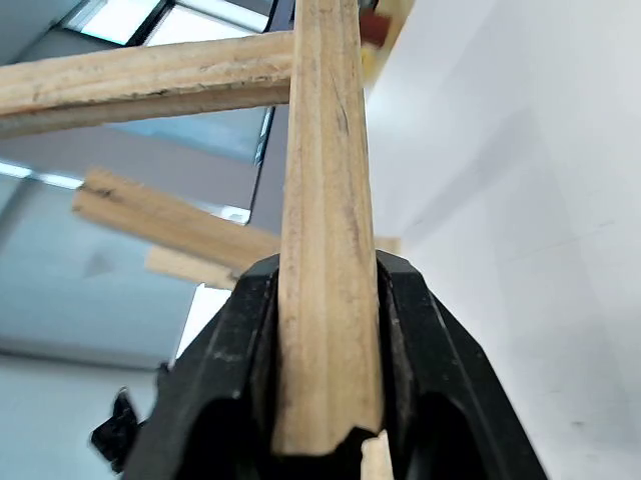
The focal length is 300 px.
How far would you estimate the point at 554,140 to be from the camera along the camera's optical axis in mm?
143

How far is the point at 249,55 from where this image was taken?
0.108m

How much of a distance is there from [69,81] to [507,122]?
0.209 metres

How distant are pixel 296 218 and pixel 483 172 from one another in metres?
0.158

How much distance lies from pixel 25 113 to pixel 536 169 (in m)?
0.220

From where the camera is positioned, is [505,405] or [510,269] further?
[510,269]

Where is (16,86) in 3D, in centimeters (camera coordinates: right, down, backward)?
(-11.9, -6.3, -11.3)

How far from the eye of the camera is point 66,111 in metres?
0.112

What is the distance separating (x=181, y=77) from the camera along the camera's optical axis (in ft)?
0.355

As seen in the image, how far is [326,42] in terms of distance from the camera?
0.099m

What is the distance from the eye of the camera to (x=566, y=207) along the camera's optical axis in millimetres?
132

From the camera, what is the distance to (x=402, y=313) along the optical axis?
2.32 inches

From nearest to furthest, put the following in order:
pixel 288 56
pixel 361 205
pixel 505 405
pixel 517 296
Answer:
pixel 505 405 → pixel 361 205 → pixel 288 56 → pixel 517 296

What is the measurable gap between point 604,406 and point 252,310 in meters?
0.126

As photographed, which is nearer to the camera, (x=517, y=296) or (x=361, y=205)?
(x=361, y=205)

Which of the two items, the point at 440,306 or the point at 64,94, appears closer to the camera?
the point at 440,306

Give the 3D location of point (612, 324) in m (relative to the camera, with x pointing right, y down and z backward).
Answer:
(0.101, 0.026, -0.107)

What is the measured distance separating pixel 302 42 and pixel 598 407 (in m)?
0.161

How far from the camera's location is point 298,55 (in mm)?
97

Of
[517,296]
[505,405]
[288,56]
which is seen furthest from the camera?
[517,296]

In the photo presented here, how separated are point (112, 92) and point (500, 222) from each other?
0.610 ft

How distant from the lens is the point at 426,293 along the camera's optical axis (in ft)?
0.212

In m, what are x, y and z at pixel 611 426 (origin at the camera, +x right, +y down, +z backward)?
(0.096, 0.060, -0.100)
